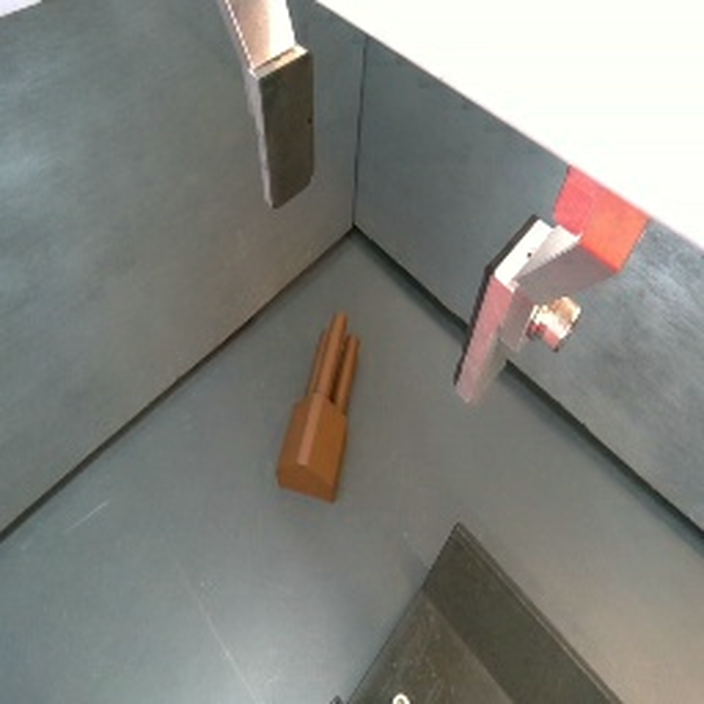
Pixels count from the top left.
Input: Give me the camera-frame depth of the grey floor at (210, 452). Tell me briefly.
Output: Approximately 312 mm.
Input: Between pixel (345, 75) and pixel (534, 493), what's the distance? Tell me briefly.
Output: Around 312 mm, point to point.
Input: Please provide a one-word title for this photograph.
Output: Workspace
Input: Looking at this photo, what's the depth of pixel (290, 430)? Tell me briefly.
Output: Pixel (290, 430) sits about 293 mm away.
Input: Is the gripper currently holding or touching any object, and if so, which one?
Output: The gripper does not appear to be holding anything, as its jaws are open and empty.
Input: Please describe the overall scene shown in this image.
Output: The image shows the corner of a grey, walled enclosure viewed from above, with a brown object consisting of a faceted base and several slender rods lying on the floor. Two metallic gripper jaws with dark pads extend into view from the upper part of the frame, and one of them is attached to a red-orange piece. A dark, angular tray-like object is partly visible at the bottom.
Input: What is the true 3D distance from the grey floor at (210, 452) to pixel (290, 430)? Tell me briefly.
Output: About 65 mm apart.
